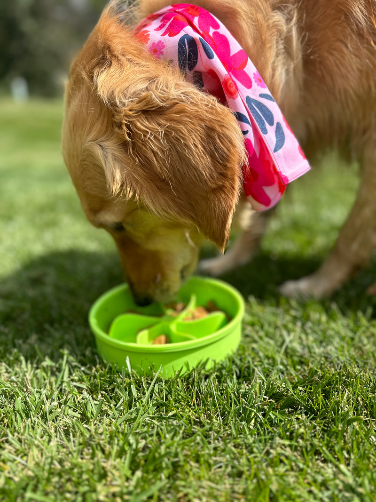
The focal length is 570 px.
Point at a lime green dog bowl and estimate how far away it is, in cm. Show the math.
Location: (179, 328)
Opposite edges: (95, 334), (240, 321)
Apparent span = sqrt((240 - 95)^2 + (334 - 321)^2) = 146 px
True span ≈ 16.0 cm
Depth = focal length * true span / apparent span = 570 * 16.0 / 146 = 62.5 cm
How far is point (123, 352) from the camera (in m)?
0.540
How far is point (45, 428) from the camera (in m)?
0.475
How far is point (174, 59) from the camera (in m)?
0.513
